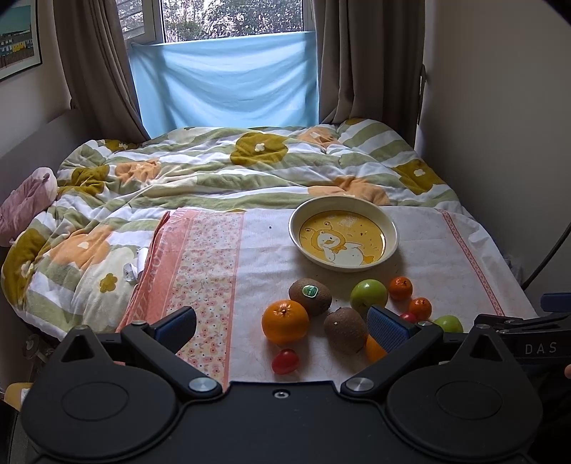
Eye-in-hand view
Identify whichever of pixel (358, 83) and pixel (363, 252) lies farther from the camera.
=> pixel (358, 83)
Is pixel (479, 255) nearer the camera than pixel (347, 119), or is it the reverse?
=> pixel (479, 255)
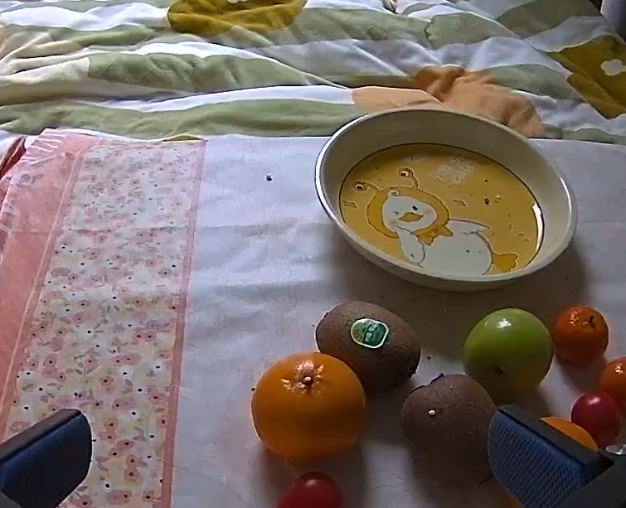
Identify whichever of pixel (588, 316) and pixel (240, 41) lies farther from the camera.
=> pixel (240, 41)
Is pixel (612, 128) nearer the camera than pixel (405, 450), or is it the reverse?
=> pixel (405, 450)
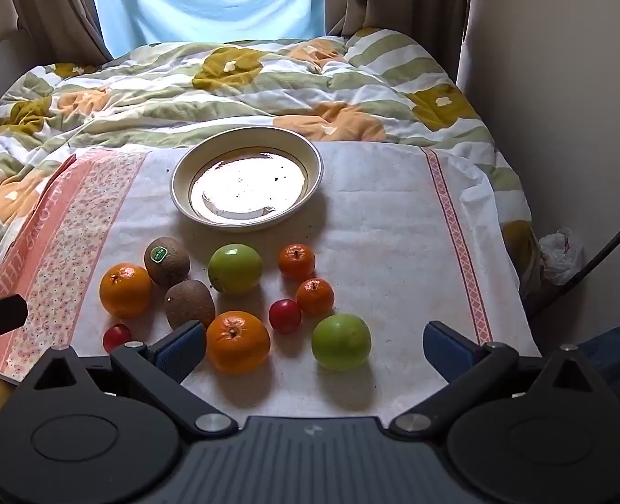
Identify whichever of pixel (472, 54) and pixel (357, 169) lies farther from the camera.
=> pixel (472, 54)
Is pixel (157, 305) nearer the camera than pixel (418, 50), or is it the reverse?
=> pixel (157, 305)
